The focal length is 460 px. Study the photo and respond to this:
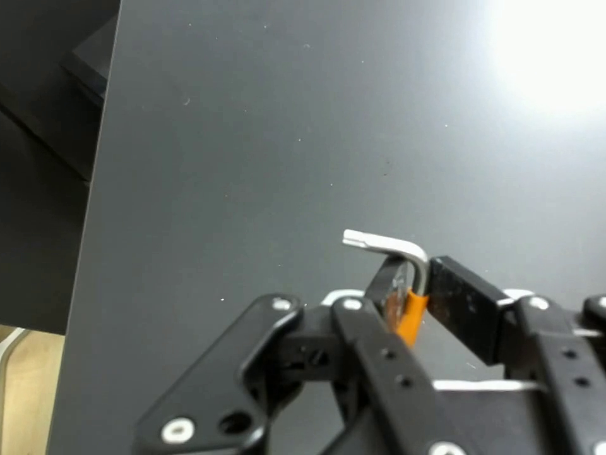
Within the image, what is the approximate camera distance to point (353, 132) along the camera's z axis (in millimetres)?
457

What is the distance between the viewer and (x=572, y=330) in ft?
0.354

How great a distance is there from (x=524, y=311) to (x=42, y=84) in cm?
109.5

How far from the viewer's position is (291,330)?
11.2 centimetres

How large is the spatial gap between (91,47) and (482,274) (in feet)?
2.930

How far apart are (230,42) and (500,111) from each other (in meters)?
0.290

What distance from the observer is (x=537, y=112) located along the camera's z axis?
454mm

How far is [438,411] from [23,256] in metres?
0.974

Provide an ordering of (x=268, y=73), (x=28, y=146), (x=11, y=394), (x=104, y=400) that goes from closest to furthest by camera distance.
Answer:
(x=104, y=400) < (x=268, y=73) < (x=28, y=146) < (x=11, y=394)

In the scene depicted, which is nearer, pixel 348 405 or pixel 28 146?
pixel 348 405

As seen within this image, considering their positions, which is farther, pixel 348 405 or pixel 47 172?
pixel 47 172

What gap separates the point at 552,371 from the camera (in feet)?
0.289

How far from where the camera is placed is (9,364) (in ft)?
3.848

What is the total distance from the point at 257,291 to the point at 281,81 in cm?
21.7

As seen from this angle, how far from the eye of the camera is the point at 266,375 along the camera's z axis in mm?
97

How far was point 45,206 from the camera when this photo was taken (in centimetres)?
102.4

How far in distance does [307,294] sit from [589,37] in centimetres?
40.8

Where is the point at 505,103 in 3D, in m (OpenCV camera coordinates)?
(0.207, -0.127, 0.459)

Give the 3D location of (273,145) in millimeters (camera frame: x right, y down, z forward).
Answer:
(-28, -81, 457)

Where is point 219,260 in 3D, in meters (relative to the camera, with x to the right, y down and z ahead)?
(-0.074, 0.029, 0.421)

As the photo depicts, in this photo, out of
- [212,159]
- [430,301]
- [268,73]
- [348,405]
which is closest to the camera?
[348,405]

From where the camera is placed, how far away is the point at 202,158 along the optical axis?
17.91 inches

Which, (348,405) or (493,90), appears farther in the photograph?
(493,90)
